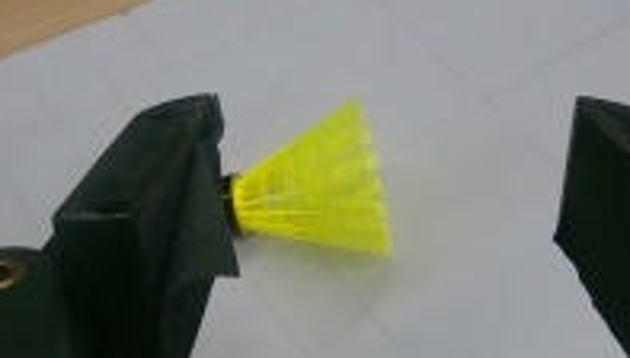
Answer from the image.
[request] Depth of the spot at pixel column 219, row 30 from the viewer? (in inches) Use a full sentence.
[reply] The camera sees the spot at pixel column 219, row 30 at a depth of 14.5 in.
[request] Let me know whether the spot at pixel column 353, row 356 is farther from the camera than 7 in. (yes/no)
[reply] Yes.
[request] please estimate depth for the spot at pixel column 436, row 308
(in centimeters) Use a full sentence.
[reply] The depth of the spot at pixel column 436, row 308 is 28.1 cm.
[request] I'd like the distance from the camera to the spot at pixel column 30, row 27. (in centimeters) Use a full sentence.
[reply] Along the camera's viewing axis, the spot at pixel column 30, row 27 is 39.0 cm out.
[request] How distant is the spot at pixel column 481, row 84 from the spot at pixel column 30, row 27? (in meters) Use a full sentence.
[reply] Between the spot at pixel column 30, row 27 and the spot at pixel column 481, row 84, the distance is 0.245 m.
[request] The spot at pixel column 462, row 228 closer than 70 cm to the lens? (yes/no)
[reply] Yes.
